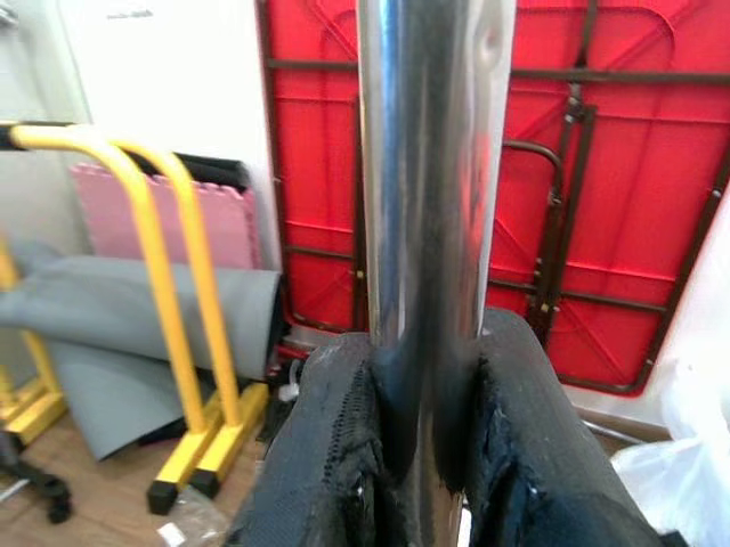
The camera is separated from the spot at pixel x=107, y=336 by 103.7 centimetres.
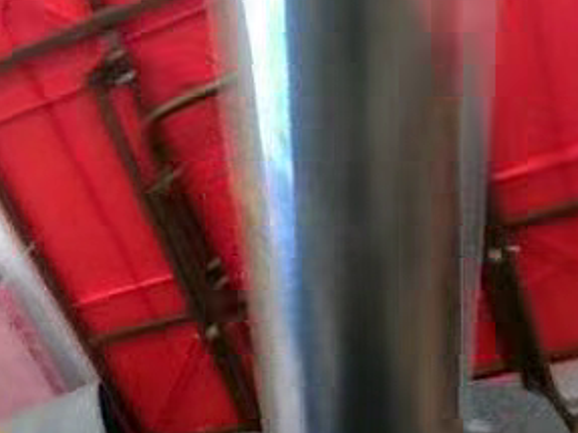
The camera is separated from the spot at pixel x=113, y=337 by 122.7 centimetres.
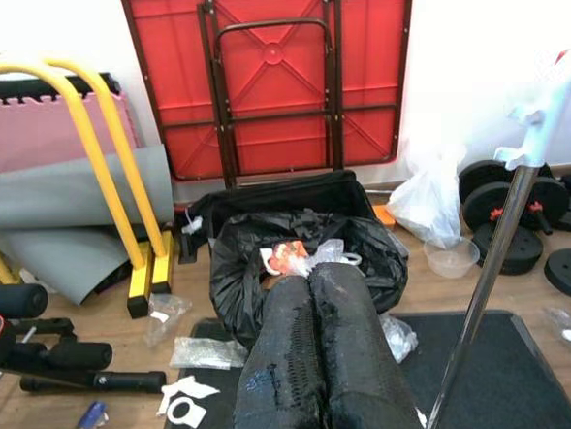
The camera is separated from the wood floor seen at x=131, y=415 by 96.3 centimetres.
